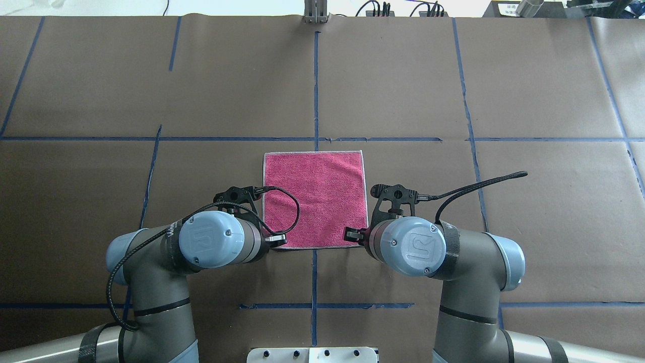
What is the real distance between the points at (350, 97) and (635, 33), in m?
0.865
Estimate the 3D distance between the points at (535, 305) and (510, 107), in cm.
49.6
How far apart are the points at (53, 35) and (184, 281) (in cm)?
95.1
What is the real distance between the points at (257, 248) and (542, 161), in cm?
73.9
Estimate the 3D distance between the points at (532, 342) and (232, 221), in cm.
43.4
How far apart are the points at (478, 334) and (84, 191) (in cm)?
88.1
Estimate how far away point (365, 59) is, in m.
0.983
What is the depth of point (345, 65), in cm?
98.0
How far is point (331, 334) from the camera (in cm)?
73.6
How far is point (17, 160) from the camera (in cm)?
86.4
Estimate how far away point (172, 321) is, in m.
0.477
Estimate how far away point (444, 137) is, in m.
0.900
